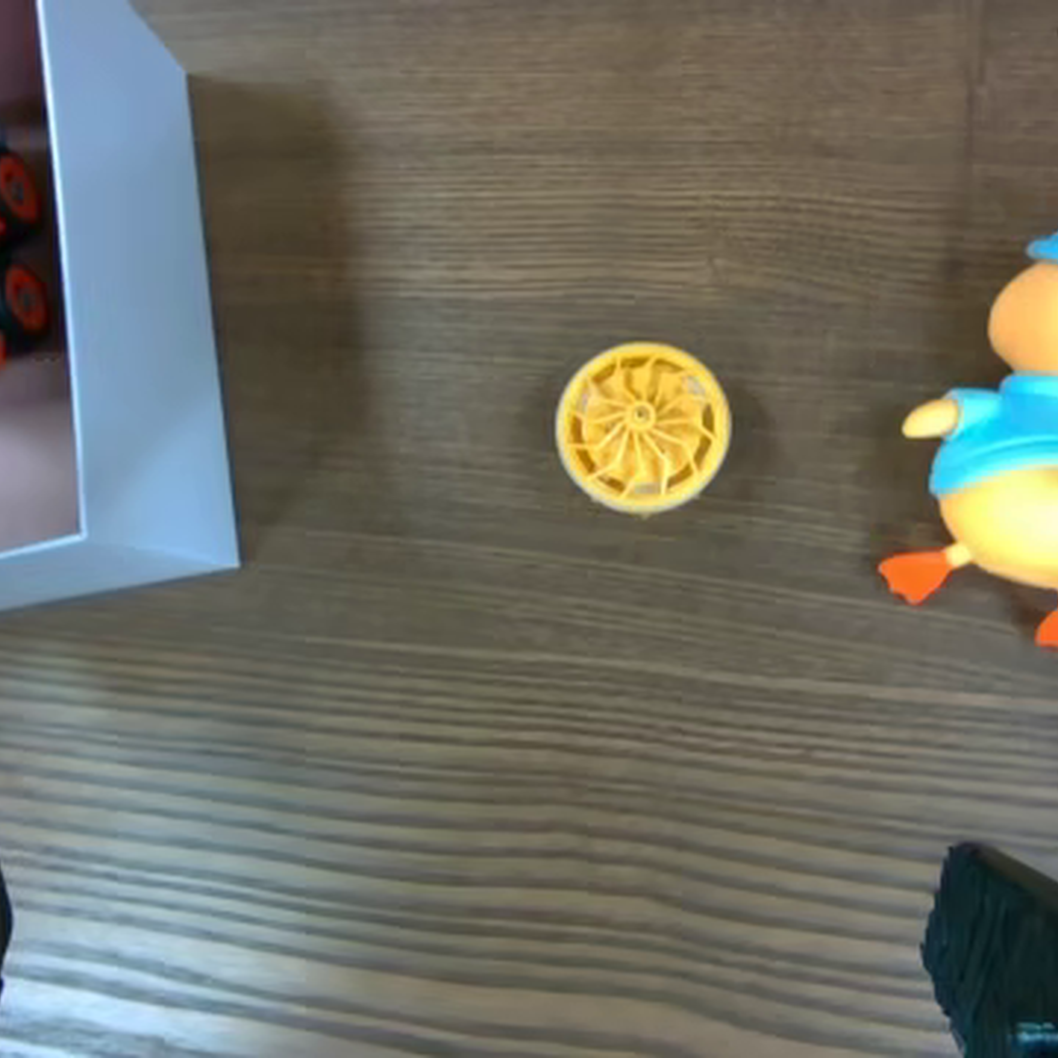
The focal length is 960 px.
Q1. Who is nearer to the camera, the duck or the yellow disc?
A1. The duck.

Q2. Estimate how far the duck at column 1053, row 483 lies from the yellow disc at column 642, row 427 in the physical scene.
A2. Approx. 109 millimetres.

Q3. How wide do my fingers need to spread to hold the yellow disc?
A3. Approx. 51 millimetres.

